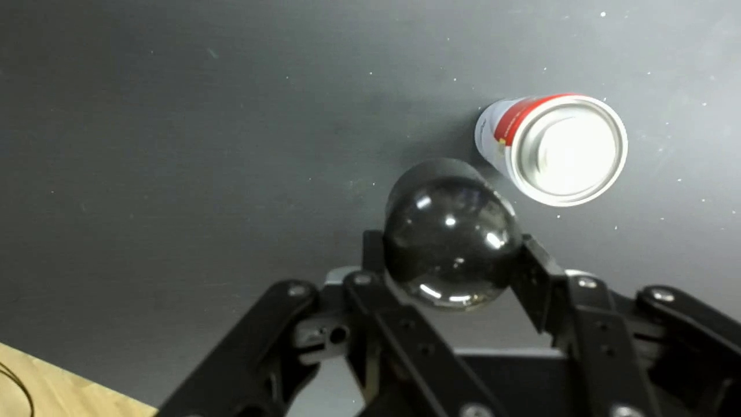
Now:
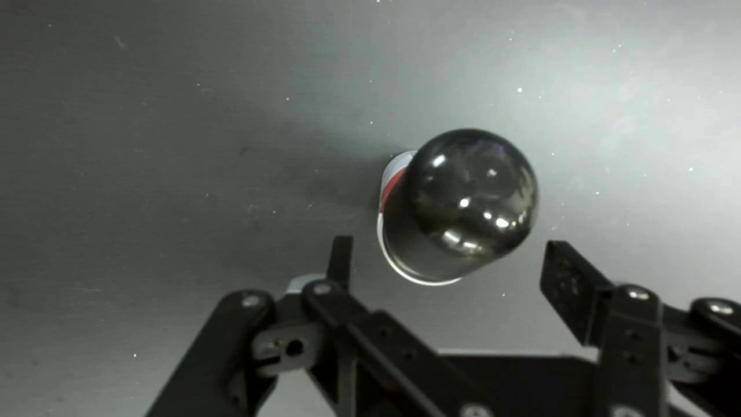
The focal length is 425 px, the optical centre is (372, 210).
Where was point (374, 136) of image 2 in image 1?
[460, 92]
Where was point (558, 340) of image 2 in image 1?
[682, 266]
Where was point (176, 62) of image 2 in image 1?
[264, 60]
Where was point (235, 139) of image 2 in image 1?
[328, 121]
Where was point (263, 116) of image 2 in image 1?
[350, 94]
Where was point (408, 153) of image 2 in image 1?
[499, 103]
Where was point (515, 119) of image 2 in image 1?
[602, 45]
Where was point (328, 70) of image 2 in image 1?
[406, 37]
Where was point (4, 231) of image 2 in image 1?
[141, 243]
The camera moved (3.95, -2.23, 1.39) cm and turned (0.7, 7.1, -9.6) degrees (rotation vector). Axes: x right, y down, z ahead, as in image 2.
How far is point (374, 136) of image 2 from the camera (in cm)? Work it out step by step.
Same point in image 1: (460, 92)
Lens distortion: small
Without the rotation = (460, 92) rotated by (-0.7, -7.1, 9.6) degrees = (424, 111)
Disparity in x = 424 - 374 = 50 px
Pixels from centre = 424 - 372 = 52 px
Depth = (focal length * move right - pixels from centre * move ahead) / disparity = (425 * 3.95 - 52 * 1.39) / 50 = (1678.75 - 72.28) / 50 = 1606.47 / 50 = 32.1 cm
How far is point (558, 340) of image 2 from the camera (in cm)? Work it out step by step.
Same point in image 1: (682, 266)
Lens distortion: small
Without the rotation = (682, 266) rotated by (-0.7, -7.1, 9.6) degrees = (596, 310)
Disparity in x = 596 - 558 = 38 px
Pixels from centre = 596 - 372 = 224 px
Depth = (focal length * move right - pixels from centre * move ahead) / disparity = (425 * 3.95 - 224 * 1.39) / 38 = (1678.75 - 311.36) / 38 = 1367.39 / 38 = 36.0 cm
